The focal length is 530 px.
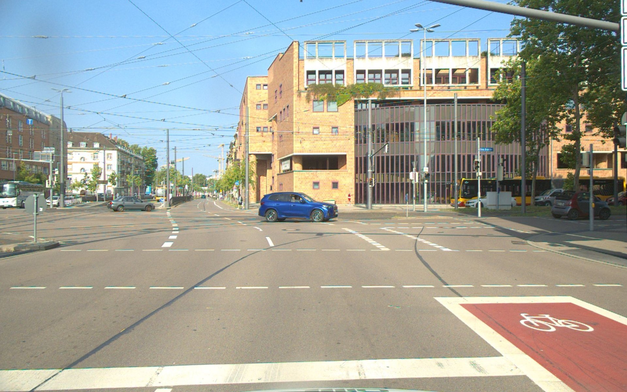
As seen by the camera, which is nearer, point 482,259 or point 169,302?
point 169,302

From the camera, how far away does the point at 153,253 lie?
1362cm

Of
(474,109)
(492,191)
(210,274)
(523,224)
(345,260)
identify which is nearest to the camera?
(210,274)

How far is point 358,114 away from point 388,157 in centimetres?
680

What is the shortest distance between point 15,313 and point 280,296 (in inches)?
138

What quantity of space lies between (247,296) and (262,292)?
448 mm

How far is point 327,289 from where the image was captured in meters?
8.48

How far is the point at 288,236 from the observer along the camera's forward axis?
19294 millimetres

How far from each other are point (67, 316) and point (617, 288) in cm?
852

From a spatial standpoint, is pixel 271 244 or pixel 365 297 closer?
pixel 365 297

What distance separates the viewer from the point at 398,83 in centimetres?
6783

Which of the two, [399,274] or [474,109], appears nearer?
[399,274]

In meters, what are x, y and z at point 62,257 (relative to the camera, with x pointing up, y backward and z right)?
(-1.47, -12.65, -6.14)

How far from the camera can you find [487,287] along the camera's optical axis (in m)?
8.93

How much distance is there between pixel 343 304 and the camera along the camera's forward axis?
7.33 m

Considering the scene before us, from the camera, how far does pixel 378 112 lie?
215ft

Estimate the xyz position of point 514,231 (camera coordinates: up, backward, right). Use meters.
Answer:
(-1.58, -22.49, 8.37)

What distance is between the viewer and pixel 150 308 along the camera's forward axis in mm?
7101

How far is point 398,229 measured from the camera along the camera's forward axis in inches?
906

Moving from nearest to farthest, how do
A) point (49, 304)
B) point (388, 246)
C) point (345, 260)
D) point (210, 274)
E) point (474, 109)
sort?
point (49, 304)
point (210, 274)
point (345, 260)
point (388, 246)
point (474, 109)

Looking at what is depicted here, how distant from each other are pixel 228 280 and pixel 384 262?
4.18 meters

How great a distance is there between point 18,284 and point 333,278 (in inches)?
209

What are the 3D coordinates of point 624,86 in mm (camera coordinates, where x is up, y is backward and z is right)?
(2408, -12558, 7279)
